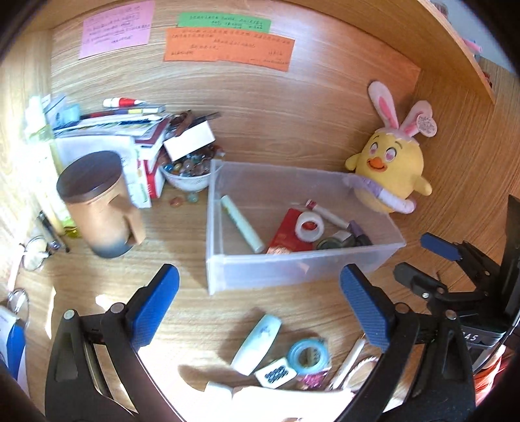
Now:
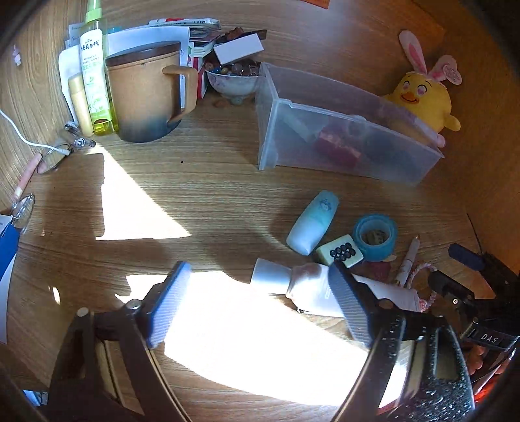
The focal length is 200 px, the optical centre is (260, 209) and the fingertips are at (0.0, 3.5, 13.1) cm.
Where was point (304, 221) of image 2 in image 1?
[244, 351]
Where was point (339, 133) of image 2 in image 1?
[283, 259]
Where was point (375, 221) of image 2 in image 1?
[307, 346]
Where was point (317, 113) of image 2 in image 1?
[253, 261]
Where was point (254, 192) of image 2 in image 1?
[205, 319]
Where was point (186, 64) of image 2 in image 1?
[136, 170]
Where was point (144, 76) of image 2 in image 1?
[93, 212]
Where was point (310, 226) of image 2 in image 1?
[249, 355]
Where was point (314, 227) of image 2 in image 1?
[253, 355]
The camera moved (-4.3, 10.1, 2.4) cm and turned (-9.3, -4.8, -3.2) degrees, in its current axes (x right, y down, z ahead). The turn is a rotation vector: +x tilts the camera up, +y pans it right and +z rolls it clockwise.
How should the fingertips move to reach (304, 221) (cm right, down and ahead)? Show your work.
In image 1: (244, 351)
Lens distortion: too large to triangulate
Depth: about 15.5 cm
Right of the camera = (x - centre x) * depth / focal length = (304 - 260) * 15.5 / 200 = 3.4 cm
Down from the camera = (y - centre y) * depth / focal length = (221 - 209) * 15.5 / 200 = 0.9 cm
Offset = (right, down, depth) - fingertips = (3.4, 0.9, 15.5) - (0.0, 3.5, 13.1) = (3.4, -2.6, 2.4) cm
Between the fingers? no
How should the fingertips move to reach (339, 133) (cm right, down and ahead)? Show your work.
In image 1: (283, 259)
Lens distortion: too large to triangulate
Depth: about 17.2 cm
Right of the camera: about 7.7 cm
Down from the camera: about -7.4 cm
Offset = (right, down, depth) - fingertips = (7.7, -7.4, 17.2) - (0.0, 3.5, 13.1) = (7.7, -10.9, 4.1) cm
Between the fingers? no
